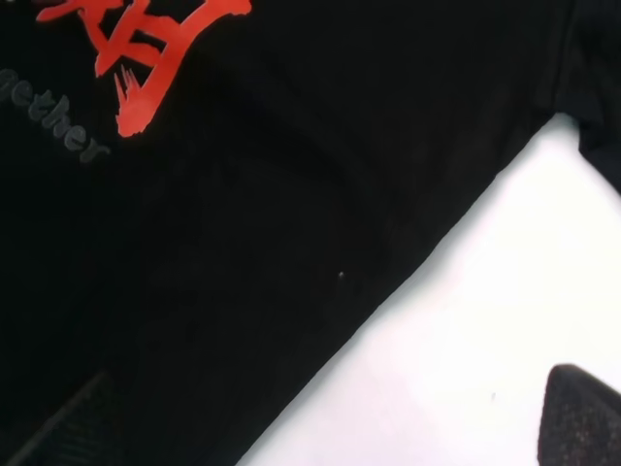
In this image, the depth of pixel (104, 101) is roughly 220 mm.
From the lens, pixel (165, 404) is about 233 mm away.
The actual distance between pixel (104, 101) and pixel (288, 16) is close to 74 mm.
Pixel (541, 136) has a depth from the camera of 213 mm.
